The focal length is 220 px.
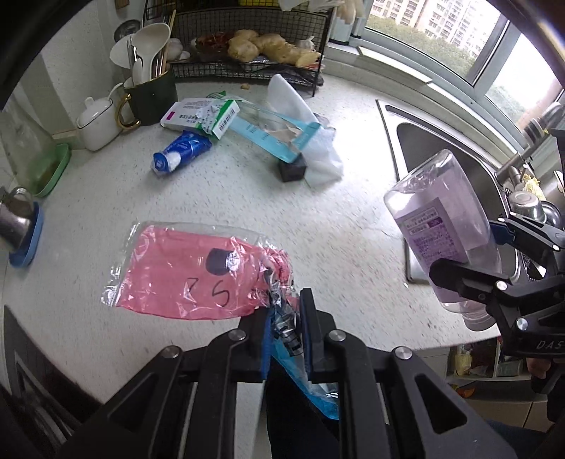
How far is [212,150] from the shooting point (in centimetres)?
28.7

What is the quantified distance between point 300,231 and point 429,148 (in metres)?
0.389

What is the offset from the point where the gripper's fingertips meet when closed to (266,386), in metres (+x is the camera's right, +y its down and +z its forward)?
(-0.017, 0.117, 0.049)

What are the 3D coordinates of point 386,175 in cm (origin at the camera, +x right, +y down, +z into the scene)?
(16.2, -9.6, 30.6)

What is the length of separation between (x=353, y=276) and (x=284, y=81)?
292 mm

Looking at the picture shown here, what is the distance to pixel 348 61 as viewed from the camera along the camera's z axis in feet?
1.259

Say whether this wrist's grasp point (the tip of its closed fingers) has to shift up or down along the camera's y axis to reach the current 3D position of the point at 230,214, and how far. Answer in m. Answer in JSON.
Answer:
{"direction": "up", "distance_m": 0.060}

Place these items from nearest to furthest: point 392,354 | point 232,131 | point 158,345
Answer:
point 392,354, point 158,345, point 232,131

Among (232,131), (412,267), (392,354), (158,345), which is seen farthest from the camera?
(232,131)

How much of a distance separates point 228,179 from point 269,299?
0.660 ft

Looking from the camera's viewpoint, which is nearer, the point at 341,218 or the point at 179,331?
the point at 179,331

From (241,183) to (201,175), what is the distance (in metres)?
0.058

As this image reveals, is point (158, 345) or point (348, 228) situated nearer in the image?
point (158, 345)

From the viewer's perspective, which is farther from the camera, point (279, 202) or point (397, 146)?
point (397, 146)

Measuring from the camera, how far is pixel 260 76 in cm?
35.0

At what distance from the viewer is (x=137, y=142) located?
0.286m

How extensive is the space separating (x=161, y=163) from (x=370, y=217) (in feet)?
0.922

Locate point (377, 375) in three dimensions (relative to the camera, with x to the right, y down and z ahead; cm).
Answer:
(3.5, 5.2, 6.3)

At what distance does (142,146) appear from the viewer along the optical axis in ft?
0.928

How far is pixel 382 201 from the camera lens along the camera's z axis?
0.283 meters

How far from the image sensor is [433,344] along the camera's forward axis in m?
0.203

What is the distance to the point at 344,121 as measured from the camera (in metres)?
0.351

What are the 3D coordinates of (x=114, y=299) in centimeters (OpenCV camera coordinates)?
(-20.0, 7.5, 18.9)

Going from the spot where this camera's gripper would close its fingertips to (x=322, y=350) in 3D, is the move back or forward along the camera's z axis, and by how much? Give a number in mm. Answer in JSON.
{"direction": "back", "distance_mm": 59}

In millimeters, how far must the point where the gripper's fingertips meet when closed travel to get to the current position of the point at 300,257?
108

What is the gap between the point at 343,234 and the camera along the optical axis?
0.833 feet

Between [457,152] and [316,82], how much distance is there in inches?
16.24
